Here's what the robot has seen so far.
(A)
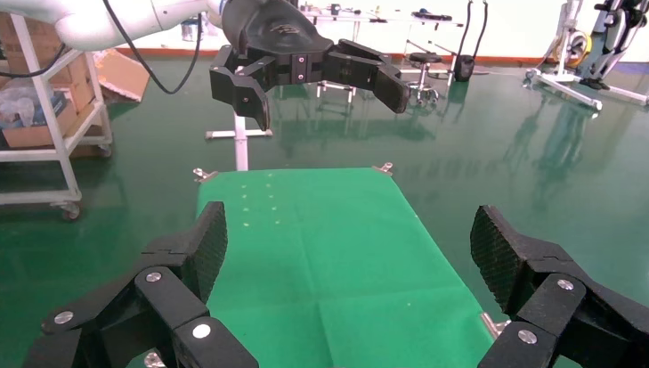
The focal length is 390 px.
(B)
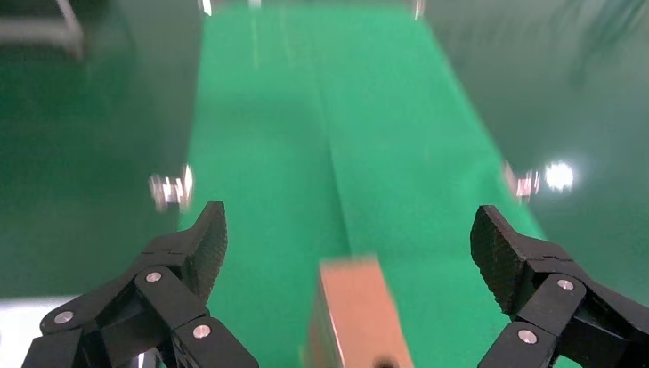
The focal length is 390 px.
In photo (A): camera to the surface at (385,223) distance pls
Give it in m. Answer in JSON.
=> {"estimate_m": 1.008}
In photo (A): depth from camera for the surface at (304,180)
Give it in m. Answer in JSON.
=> {"estimate_m": 1.191}
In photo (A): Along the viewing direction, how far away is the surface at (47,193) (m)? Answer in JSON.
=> {"estimate_m": 1.797}
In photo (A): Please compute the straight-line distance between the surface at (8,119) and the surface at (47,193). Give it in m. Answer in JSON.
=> {"estimate_m": 0.354}
